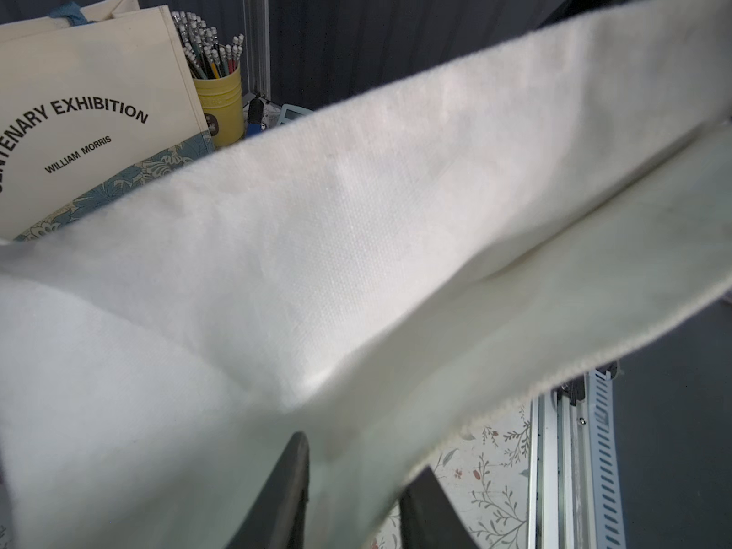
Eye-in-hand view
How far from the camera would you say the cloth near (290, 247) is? It's 10.0 centimetres away.
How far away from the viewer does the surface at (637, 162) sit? The camera is 10.9 centimetres from the surface at (637, 162).
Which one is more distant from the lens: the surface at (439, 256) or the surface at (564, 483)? The surface at (564, 483) lies farther out.
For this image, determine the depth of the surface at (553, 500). It's roughly 41.5 centimetres from the lens.
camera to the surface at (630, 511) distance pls 43.0 centimetres from the camera.
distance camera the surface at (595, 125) About 10.7 centimetres.
